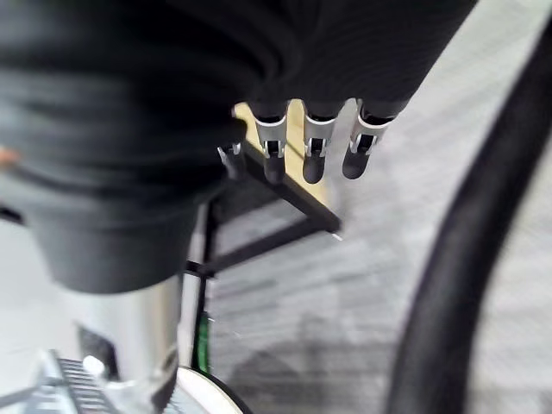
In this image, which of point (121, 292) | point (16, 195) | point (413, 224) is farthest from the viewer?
point (413, 224)

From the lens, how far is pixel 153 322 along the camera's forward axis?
104mm

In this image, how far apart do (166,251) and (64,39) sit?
0.227ft

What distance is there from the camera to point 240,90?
61 millimetres

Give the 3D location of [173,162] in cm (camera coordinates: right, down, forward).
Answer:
(-2.7, -1.6, 7.5)

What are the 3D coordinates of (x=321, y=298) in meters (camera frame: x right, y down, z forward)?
(0.149, 0.233, 0.746)

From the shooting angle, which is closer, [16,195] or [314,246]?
[16,195]

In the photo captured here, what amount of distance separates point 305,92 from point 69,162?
0.07 metres

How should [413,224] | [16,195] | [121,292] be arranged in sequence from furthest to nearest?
1. [413,224]
2. [121,292]
3. [16,195]

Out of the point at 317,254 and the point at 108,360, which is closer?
the point at 108,360

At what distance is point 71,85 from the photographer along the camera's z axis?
42 millimetres

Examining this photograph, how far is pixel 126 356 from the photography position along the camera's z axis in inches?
4.87

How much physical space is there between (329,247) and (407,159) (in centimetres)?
32.5

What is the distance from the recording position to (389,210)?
0.70 meters

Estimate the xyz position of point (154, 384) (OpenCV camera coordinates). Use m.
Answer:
(-0.055, 0.080, 0.124)

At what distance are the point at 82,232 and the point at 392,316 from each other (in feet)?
2.23

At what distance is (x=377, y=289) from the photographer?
25.90 inches

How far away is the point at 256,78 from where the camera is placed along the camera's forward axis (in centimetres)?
6.2

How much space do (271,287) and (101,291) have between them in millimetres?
810

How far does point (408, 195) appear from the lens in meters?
0.69

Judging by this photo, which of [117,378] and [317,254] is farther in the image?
[317,254]

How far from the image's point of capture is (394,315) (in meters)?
0.61

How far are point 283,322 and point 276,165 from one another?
2.332 feet
